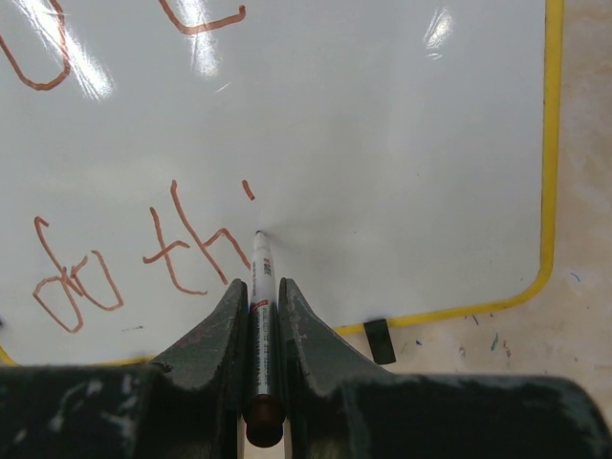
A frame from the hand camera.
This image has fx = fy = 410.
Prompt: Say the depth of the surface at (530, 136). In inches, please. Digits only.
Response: 7.4

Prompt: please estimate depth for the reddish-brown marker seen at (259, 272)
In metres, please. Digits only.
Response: 0.158

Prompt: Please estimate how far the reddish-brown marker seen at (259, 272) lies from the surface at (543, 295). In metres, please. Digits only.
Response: 0.196

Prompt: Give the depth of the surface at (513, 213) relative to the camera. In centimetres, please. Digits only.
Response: 20.7

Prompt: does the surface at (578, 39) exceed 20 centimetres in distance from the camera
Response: yes

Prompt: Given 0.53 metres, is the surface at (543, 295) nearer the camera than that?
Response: yes

